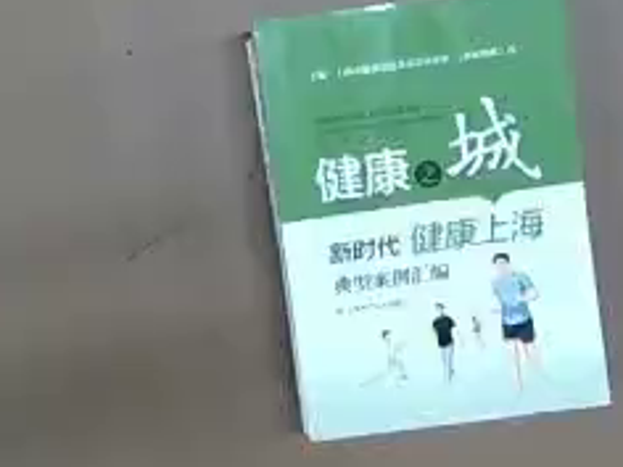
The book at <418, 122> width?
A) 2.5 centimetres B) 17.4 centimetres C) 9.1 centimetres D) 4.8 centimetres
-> B
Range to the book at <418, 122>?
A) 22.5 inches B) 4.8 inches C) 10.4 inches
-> A
